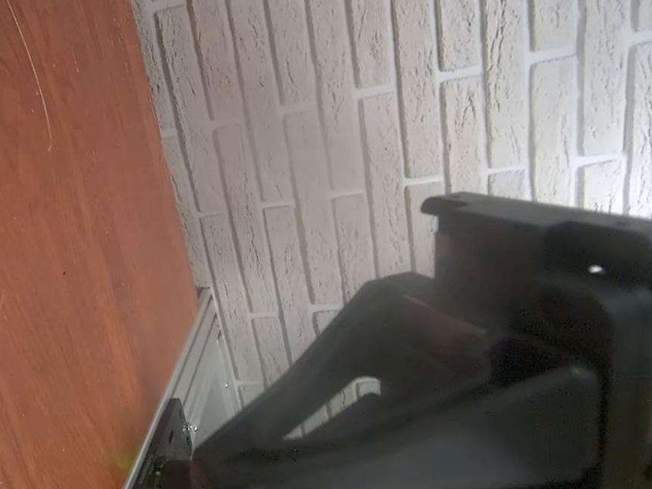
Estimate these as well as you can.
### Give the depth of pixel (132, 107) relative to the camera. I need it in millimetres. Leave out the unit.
504

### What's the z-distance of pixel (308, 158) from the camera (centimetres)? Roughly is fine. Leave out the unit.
64

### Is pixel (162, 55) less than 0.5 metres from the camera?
No.

